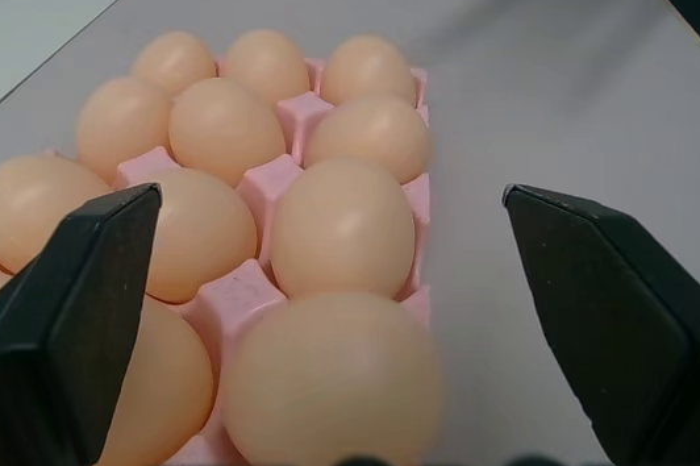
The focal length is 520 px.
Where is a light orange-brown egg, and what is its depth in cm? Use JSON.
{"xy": [332, 381], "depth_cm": 9.7}
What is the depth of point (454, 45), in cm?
28.9
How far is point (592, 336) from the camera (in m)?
0.075
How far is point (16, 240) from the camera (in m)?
0.141
